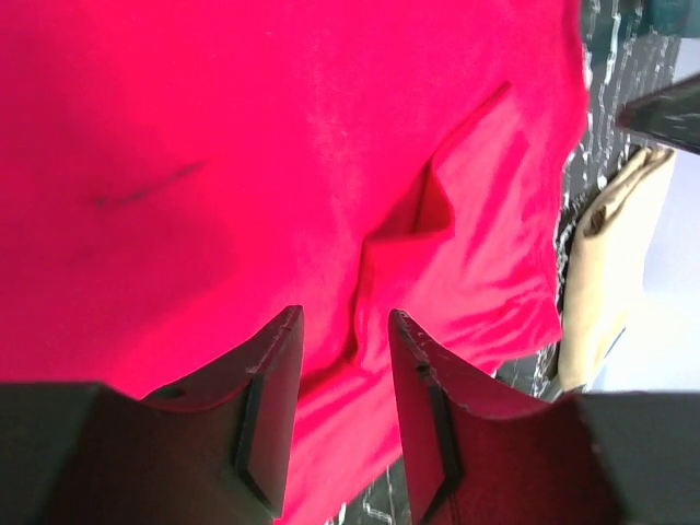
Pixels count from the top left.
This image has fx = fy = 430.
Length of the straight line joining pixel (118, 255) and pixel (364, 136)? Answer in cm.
Best guess: 11.0 cm.
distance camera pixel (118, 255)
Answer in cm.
About 13.2 cm.
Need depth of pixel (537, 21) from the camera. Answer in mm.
Close to 256 mm.
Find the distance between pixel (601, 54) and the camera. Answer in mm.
Its depth is about 336 mm.
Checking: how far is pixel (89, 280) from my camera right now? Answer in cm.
12.8 cm, roughly.
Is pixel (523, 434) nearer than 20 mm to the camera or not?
Nope.
